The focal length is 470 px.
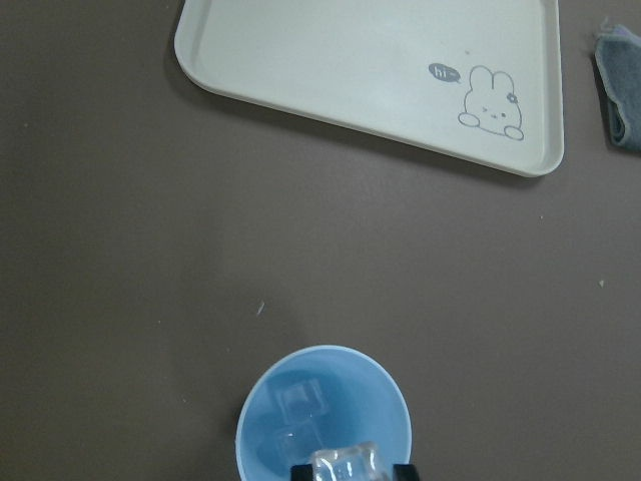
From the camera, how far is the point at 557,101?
0.399 metres

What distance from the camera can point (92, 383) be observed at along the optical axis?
253 millimetres

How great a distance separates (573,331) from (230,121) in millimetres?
290

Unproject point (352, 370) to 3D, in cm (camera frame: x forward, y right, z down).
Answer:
(23.0, 1.5, 6.3)

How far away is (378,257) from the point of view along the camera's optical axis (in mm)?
319

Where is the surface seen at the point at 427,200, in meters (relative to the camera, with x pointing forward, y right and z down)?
(0.342, 0.078, -0.031)

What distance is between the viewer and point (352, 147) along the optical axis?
1.107 ft

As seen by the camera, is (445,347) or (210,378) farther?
(445,347)

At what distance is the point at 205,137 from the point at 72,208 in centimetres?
9.3

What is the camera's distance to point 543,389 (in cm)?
32.4

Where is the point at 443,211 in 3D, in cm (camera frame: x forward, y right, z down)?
(34.3, 9.0, -2.3)

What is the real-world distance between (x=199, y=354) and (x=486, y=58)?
0.329 metres

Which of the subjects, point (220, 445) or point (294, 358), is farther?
point (220, 445)

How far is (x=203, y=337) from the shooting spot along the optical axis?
0.275 m

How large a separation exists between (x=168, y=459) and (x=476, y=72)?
361 millimetres

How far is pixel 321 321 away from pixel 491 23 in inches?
12.07

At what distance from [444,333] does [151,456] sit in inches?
7.64

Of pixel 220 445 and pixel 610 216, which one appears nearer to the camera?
pixel 220 445

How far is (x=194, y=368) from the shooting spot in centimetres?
26.9

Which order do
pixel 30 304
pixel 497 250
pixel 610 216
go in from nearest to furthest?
1. pixel 30 304
2. pixel 497 250
3. pixel 610 216

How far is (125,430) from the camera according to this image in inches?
9.87

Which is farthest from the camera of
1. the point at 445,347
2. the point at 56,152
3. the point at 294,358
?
the point at 445,347

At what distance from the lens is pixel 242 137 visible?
317 mm
